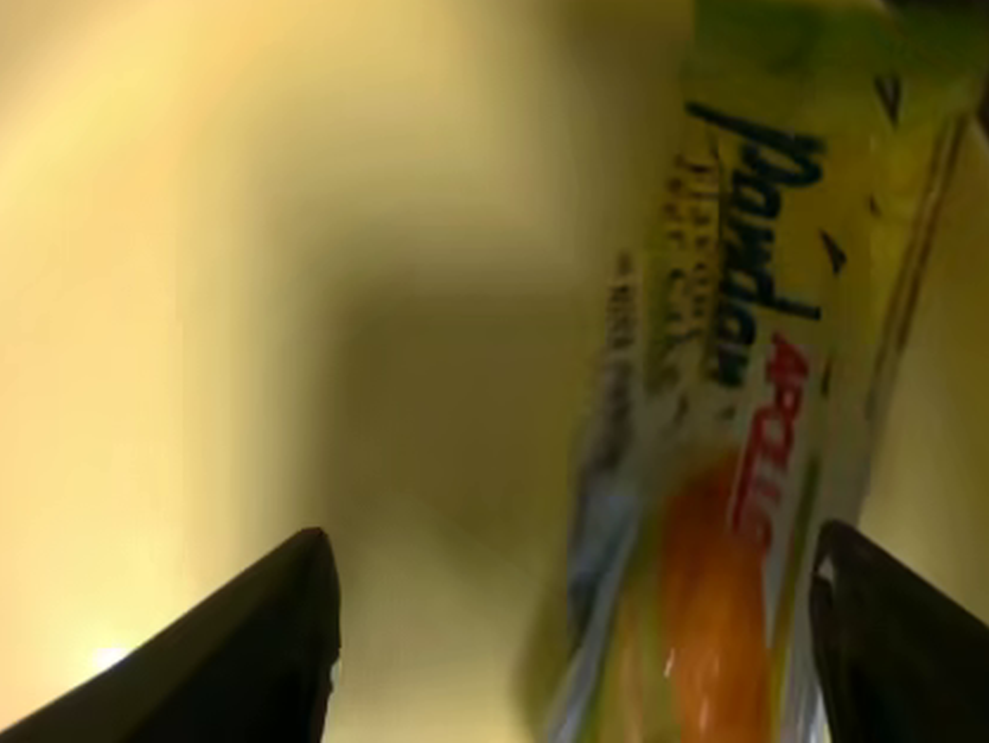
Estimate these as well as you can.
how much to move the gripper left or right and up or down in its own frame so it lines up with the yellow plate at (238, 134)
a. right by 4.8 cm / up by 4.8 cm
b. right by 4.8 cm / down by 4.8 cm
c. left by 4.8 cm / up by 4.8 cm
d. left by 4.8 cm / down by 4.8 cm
c

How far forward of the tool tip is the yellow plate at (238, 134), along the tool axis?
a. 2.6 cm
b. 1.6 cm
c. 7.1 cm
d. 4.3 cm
d

